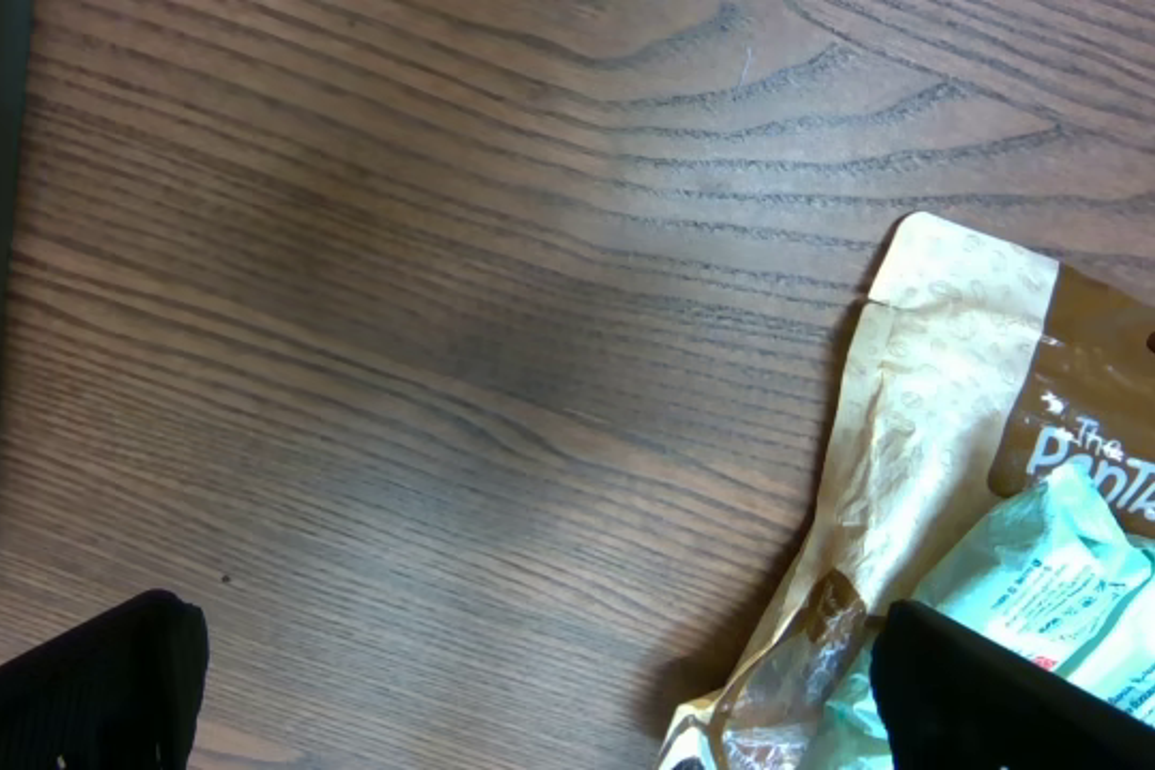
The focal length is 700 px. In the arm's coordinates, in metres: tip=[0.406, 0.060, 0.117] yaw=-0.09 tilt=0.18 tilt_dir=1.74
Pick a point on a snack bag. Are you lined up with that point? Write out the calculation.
Snack bag: pixel (1019, 373)
Going straight down, the gripper lands at: (544, 386)
Gap right in the picture: about 0.130 m
Gap up in the picture: about 0.012 m
Picture right, in the arm's axes = (cos(yaw), sin(yaw)) = (cos(-0.09), sin(-0.09)) = (0.996, -0.090)
Picture up, in the arm's axes = (-sin(yaw), cos(yaw)) = (0.090, 0.996)
Move = gap right * picture right + gap up * picture up = 0.130 * (0.996, -0.090) + 0.012 * (0.090, 0.996) = (0.131, 0.000) m
Target = tip + move = (0.406, 0.060) + (0.131, 0.000) = (0.537, 0.060) m
Length of the move = sqrt(0.131^2 + 0.000^2) = 0.131 m
Lined up (within 0.02 m)? 0.131 >= 0.02, so no
